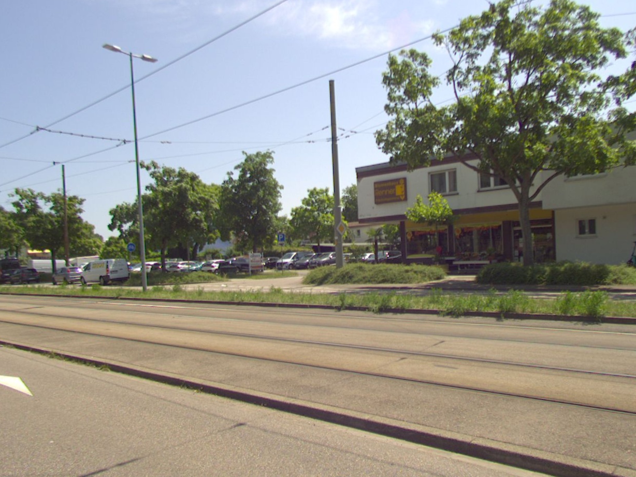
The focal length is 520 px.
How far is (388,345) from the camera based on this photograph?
8.40m

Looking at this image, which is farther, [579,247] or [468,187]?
[468,187]

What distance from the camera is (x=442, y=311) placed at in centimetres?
1149

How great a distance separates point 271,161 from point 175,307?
2571 centimetres

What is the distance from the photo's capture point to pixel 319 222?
59072mm

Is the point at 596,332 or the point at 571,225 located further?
the point at 571,225

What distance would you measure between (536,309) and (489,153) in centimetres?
1171

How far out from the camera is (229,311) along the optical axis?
15.3 metres

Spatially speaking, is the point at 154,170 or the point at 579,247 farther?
the point at 154,170

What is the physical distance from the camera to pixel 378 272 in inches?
983

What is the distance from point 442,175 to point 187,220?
18952mm

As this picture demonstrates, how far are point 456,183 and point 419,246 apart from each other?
6.37 m

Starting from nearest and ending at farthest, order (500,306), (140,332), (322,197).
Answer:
1. (500,306)
2. (140,332)
3. (322,197)

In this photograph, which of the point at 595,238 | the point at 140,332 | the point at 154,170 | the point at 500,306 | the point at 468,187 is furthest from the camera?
the point at 154,170

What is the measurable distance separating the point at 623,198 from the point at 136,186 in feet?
72.9

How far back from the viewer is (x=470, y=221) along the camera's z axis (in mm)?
31628

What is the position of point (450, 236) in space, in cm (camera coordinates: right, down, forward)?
(838, -7, 3254)

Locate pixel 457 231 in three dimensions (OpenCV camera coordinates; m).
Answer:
(8.71, -0.38, 32.22)

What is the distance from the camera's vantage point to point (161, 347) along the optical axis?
30.7ft

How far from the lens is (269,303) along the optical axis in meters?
15.6

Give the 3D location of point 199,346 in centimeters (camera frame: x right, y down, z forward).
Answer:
(-217, 190, 933)

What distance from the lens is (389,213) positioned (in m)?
33.2

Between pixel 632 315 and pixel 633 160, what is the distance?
1585cm
